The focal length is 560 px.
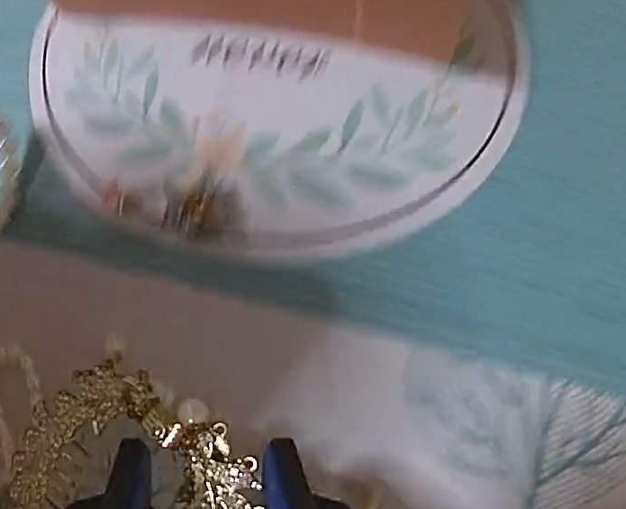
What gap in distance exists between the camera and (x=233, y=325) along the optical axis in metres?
0.17

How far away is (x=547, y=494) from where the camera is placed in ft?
0.51

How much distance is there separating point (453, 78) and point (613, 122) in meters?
0.07

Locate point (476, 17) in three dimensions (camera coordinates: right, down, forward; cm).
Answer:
(7.1, -9.9, 20.9)

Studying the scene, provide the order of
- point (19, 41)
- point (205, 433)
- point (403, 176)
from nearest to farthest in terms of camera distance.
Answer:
1. point (205, 433)
2. point (403, 176)
3. point (19, 41)

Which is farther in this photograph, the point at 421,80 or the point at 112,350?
the point at 421,80

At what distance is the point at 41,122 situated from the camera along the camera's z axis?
7.68 inches

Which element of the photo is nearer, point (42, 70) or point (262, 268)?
point (262, 268)

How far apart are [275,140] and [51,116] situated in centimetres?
9.0

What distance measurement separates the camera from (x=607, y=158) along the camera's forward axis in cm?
19.1

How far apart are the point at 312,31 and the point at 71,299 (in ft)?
0.44

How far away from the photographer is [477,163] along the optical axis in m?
0.19

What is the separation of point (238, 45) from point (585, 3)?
6.36 inches

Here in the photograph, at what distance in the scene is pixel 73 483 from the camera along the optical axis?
0.418 feet

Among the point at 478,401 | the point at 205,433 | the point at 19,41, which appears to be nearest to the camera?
the point at 205,433

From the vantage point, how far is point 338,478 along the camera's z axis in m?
0.16

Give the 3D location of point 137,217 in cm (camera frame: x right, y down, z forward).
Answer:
(-6.0, -1.3, 18.2)

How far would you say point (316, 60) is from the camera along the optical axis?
7.93 inches

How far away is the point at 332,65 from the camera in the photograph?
0.20 m

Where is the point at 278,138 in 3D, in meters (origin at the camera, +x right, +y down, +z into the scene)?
(-0.011, -0.041, 0.191)

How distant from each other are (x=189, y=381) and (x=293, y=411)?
0.03 metres

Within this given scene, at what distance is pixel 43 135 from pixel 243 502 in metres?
0.16

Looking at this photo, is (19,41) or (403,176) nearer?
(403,176)
